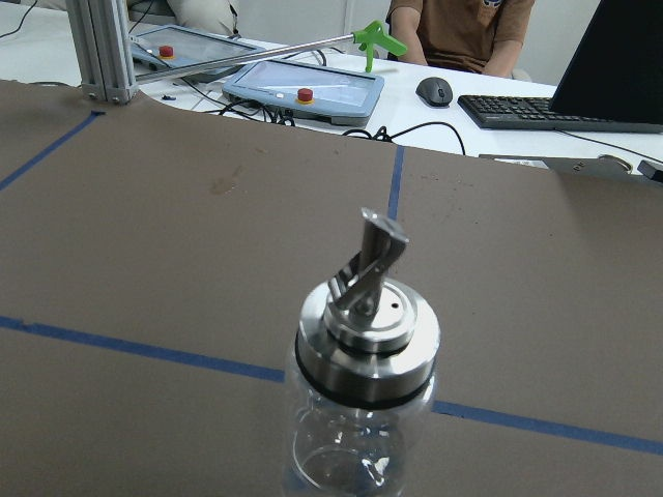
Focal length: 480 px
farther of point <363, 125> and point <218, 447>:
Point <363, 125>.
